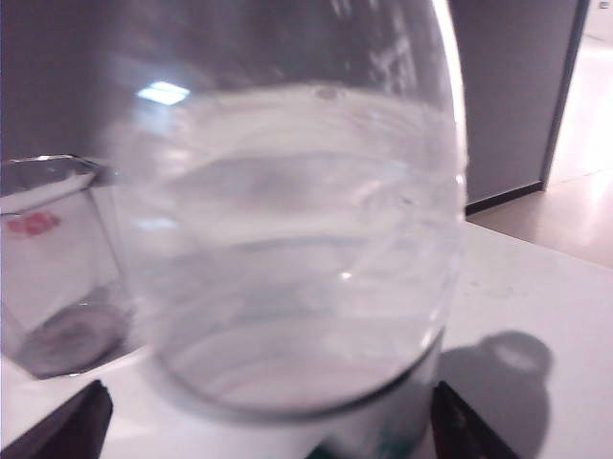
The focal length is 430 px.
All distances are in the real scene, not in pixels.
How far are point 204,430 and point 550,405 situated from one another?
0.554 feet

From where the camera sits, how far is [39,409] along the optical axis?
0.22 metres

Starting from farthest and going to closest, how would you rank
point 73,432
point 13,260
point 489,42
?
point 489,42 → point 13,260 → point 73,432

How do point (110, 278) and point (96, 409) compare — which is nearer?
point (96, 409)

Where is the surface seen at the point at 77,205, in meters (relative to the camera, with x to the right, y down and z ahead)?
(-0.115, -0.011, 0.215)

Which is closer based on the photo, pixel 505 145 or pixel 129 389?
pixel 129 389

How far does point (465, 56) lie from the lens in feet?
5.07

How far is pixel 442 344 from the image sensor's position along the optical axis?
25.5 centimetres

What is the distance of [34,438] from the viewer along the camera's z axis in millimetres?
75

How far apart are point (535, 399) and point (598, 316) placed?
0.290 ft

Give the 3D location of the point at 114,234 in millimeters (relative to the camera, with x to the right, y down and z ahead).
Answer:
(-110, 4, 244)

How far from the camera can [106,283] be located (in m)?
0.25

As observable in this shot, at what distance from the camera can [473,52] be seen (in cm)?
155.4

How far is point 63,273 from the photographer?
0.732 feet

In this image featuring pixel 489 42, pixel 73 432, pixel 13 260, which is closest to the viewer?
pixel 73 432

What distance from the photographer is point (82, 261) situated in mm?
228

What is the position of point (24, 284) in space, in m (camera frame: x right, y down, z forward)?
(-0.141, 0.028, 0.214)

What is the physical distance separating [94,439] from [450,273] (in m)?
0.27

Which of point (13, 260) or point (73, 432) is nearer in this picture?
point (73, 432)

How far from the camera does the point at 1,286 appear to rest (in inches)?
8.25

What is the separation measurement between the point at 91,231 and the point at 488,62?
5.570 feet

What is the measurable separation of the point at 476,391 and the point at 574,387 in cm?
5.0

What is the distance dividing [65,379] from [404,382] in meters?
0.18
